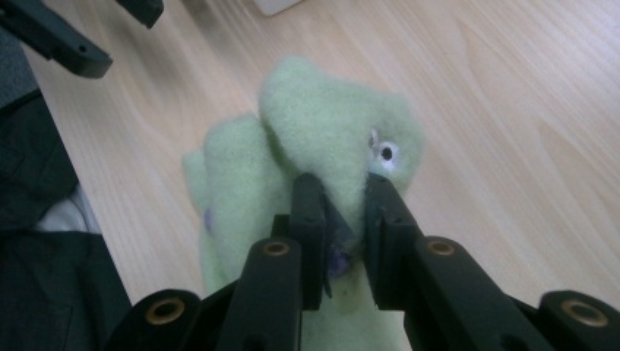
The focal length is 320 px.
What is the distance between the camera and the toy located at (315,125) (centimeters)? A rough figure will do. 11cm
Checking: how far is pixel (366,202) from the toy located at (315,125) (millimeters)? 34mm
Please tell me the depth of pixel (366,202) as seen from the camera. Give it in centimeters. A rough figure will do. 9cm
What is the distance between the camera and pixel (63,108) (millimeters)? 199mm
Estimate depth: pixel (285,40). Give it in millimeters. 210mm
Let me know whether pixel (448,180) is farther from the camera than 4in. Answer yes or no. Yes
